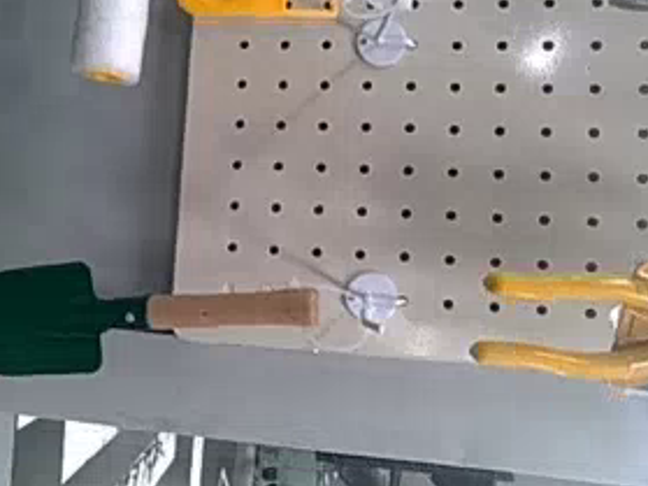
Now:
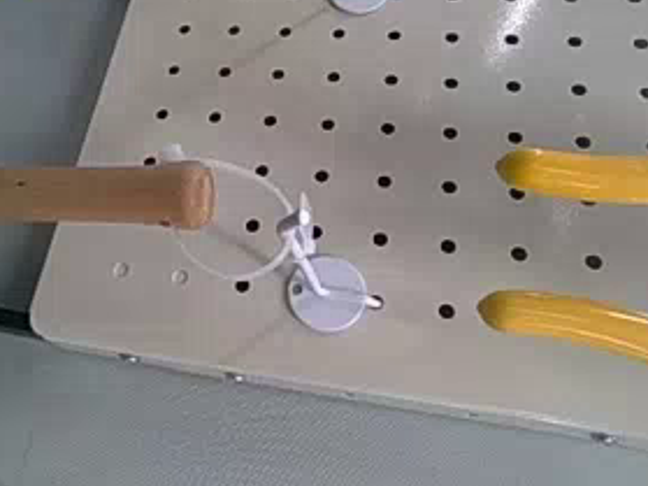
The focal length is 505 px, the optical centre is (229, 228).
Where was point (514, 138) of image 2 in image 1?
[498, 174]
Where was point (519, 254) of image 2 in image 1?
[495, 262]
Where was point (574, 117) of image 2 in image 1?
[541, 156]
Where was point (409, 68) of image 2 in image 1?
[423, 116]
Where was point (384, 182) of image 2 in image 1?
[406, 214]
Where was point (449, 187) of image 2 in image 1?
[451, 215]
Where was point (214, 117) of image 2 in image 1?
[278, 166]
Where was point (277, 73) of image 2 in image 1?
[322, 124]
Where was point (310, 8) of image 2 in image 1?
[342, 60]
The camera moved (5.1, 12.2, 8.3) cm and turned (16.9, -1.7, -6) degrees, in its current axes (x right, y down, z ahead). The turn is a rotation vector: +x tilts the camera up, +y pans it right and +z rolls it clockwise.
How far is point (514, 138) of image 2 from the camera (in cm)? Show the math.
Match in image 1: (498, 174)
Lens distortion: small
Without the rotation = (498, 174) rotated by (-16.9, 1.7, 6) degrees = (520, 355)
Parallax in y = 355 − 138 = 217 px
Pixels from centre = 355 − 228 = 127 px
Depth = (focal length × move down − pixels from centre × move ahead) ÷ parallax = (505 × 12.2 − 127 × 8.3) ÷ 217 = (6161 − 1054.1) ÷ 217 = 5106.9 ÷ 217 = 23.5 cm
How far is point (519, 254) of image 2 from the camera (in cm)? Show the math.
Match in image 1: (495, 262)
Lens distortion: small
Without the rotation = (495, 262) rotated by (-16.9, 1.7, 6) degrees = (522, 453)
Parallax in y = 453 − 254 = 199 px
Pixels from centre = 453 − 228 = 225 px
Depth = (focal length × move down − pixels from centre × move ahead) ÷ parallax = (505 × 12.2 − 225 × 8.3) ÷ 199 = (6161 − 1867.5) ÷ 199 = 4293.5 ÷ 199 = 21.6 cm
